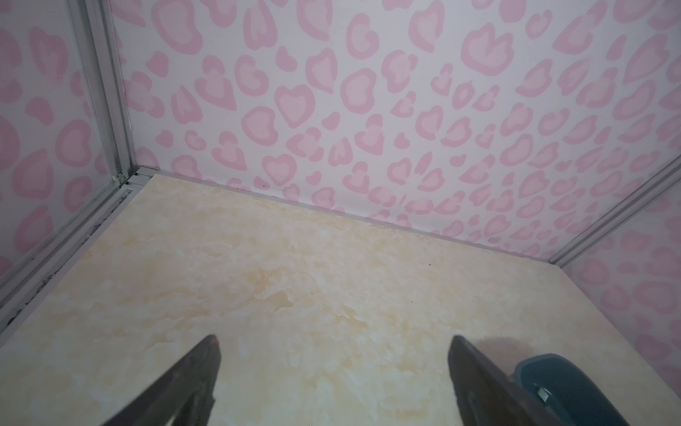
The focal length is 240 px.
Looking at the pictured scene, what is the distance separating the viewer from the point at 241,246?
1.343 feet

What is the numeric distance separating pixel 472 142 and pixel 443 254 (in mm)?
250

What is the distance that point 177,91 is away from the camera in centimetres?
41.7

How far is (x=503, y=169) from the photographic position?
563 mm

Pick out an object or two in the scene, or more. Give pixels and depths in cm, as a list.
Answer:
- tray (552,372): 40.3 cm

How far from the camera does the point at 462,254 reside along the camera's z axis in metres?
0.610

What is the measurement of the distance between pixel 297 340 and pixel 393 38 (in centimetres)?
46.5

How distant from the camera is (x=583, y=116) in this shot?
50.0cm

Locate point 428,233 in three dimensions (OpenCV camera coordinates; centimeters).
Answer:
(26.8, 5.4, 65.4)

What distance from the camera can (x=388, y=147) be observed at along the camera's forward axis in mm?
509

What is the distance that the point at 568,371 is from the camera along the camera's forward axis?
387mm

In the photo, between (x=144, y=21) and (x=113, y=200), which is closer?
(x=144, y=21)

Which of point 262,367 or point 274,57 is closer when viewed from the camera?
point 262,367

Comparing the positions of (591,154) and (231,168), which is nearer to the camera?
(231,168)

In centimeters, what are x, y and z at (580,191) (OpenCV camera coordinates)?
(64.9, -5.1, 61.8)

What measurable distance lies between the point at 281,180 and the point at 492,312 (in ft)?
1.703

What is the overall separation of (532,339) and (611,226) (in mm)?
468

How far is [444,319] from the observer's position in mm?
437
